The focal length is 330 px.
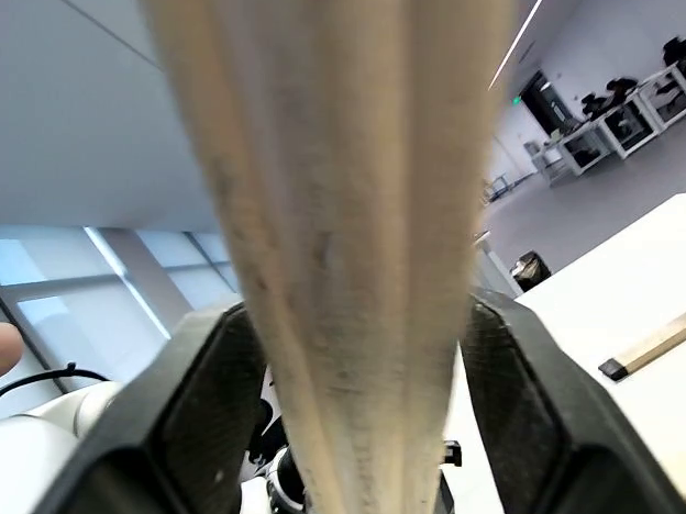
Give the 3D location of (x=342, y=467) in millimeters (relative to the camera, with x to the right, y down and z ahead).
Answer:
(0, 54, 83)

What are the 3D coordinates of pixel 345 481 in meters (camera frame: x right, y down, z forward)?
(0.001, 0.060, 0.086)

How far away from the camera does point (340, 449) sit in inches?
3.12

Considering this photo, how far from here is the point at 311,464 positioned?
0.085m

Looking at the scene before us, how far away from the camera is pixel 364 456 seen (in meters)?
0.079

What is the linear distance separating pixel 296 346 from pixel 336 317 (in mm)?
12

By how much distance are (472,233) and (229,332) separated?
5.2cm

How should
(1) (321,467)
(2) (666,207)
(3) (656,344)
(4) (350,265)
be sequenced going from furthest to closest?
(2) (666,207), (3) (656,344), (1) (321,467), (4) (350,265)

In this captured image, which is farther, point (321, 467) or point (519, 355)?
point (321, 467)

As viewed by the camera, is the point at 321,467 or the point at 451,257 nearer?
the point at 451,257

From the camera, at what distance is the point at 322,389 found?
70 mm

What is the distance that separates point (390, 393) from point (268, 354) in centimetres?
2.7

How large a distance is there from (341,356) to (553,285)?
0.721 metres

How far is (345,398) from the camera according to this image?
70 millimetres

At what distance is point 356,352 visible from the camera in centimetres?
6.3

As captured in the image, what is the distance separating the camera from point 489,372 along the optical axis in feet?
0.223

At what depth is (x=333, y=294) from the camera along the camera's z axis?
58 millimetres

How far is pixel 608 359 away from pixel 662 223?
13.98 inches

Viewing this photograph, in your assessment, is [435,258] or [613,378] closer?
[435,258]

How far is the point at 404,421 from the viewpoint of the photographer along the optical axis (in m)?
0.074

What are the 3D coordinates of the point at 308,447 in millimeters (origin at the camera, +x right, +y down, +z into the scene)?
(-9, 48, 82)

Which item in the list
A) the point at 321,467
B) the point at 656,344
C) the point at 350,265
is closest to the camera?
the point at 350,265

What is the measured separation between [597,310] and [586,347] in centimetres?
8.5
